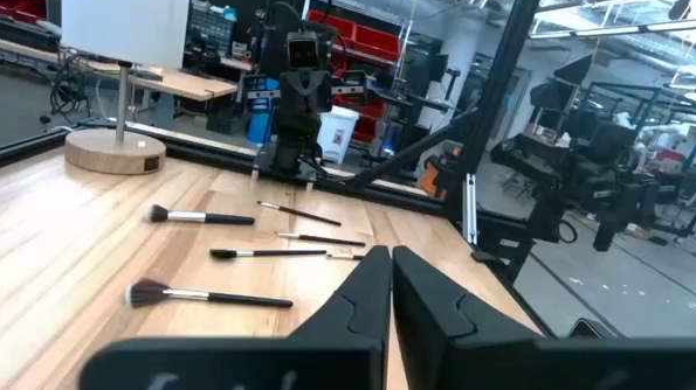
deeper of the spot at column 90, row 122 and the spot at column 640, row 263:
The spot at column 640, row 263.
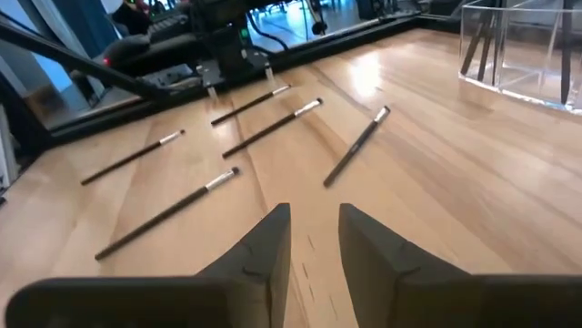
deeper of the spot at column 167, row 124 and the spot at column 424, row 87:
The spot at column 167, row 124.
